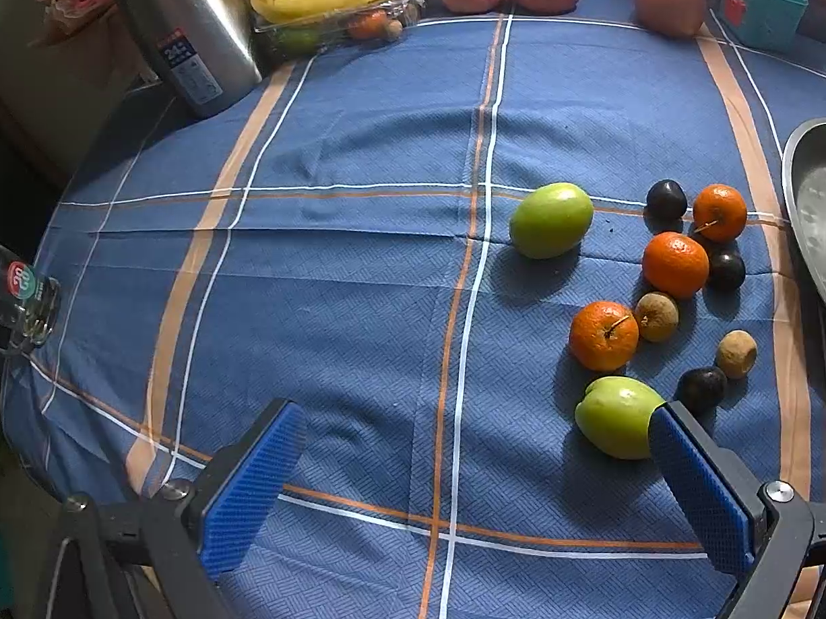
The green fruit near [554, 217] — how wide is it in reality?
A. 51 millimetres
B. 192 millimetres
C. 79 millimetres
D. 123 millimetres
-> A
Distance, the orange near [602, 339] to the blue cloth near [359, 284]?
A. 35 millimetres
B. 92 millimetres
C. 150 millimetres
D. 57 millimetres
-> C
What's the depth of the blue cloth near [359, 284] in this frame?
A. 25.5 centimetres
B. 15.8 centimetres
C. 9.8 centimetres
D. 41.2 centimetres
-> A
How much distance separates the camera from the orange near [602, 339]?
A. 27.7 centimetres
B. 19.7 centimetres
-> B
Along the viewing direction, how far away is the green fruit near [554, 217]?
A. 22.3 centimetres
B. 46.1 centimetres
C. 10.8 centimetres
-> A
